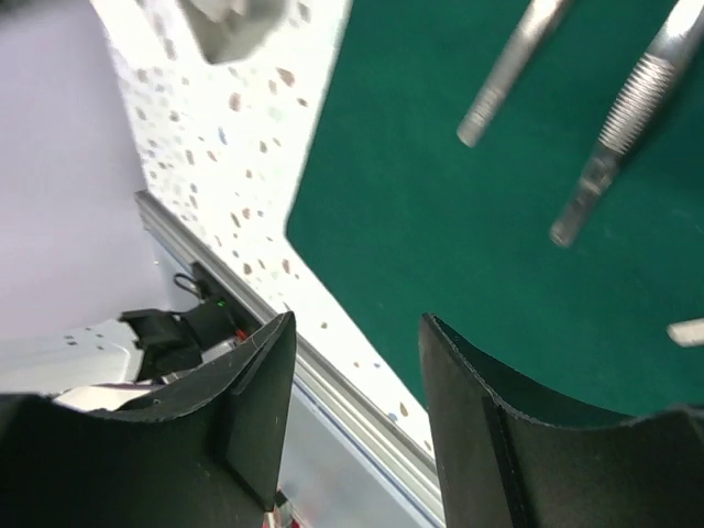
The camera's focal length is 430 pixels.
1. Report the depth value at the spot at (615,213). [metres] Return JSON.
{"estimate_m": 0.189}
2. Is the spot at (361,72) nearer than 0.1 m to the camera or not? Return JSON.
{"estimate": false}
3. how far behind the spot at (378,394), depth-wise, is the spot at (110,305) (metres)? Return JSON.
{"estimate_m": 0.392}
4. How much more depth does the spot at (107,239) have than the spot at (514,502) (metres)? Return JSON.
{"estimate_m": 0.673}
5. Give me the range from the camera to the spot at (259,345). [metres] Return JSON.
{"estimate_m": 0.110}
